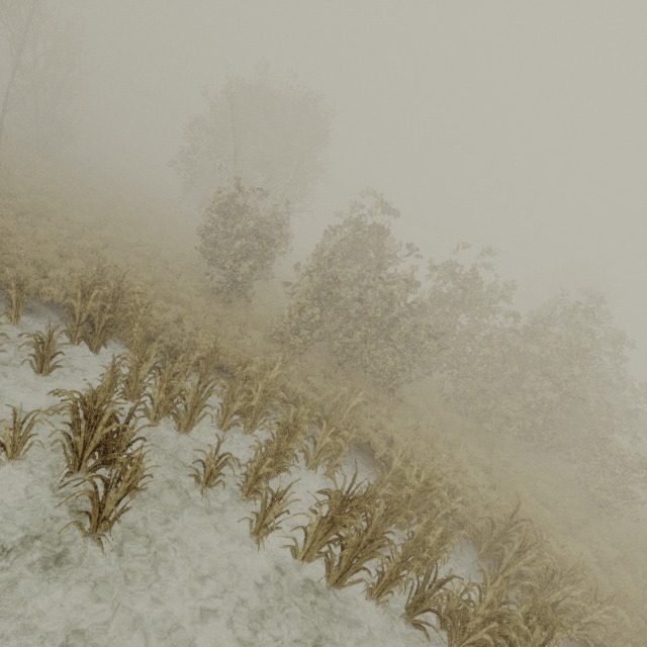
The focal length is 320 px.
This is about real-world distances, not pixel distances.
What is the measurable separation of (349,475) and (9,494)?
6.44 meters

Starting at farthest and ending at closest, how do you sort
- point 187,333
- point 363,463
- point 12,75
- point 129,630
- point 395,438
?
point 12,75 → point 187,333 → point 395,438 → point 363,463 → point 129,630

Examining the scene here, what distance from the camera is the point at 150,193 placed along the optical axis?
31.9m

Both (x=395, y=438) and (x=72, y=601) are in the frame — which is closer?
(x=72, y=601)

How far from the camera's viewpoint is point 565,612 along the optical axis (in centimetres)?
587

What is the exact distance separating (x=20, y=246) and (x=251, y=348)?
26.7ft

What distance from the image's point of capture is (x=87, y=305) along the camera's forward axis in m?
7.45

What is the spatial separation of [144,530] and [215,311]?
8252 millimetres

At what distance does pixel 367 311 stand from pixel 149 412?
8.26m

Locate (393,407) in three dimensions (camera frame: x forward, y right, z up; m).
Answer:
(11.81, 2.57, -3.08)

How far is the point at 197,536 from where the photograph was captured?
17.9 feet

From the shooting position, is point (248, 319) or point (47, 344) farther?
point (248, 319)

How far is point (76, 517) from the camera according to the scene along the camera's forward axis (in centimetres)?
497

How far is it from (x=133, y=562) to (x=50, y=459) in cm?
234

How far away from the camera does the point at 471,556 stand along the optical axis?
7523mm

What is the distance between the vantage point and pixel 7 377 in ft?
21.2

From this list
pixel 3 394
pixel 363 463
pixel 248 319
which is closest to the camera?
pixel 3 394

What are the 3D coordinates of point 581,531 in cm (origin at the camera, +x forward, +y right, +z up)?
(1016, 812, -653)

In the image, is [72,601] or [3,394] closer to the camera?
[72,601]

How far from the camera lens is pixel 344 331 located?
12891 mm

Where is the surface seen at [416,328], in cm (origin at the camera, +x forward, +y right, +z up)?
(1244, 356, -17)

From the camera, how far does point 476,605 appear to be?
519 centimetres

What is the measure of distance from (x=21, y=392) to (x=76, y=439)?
286cm
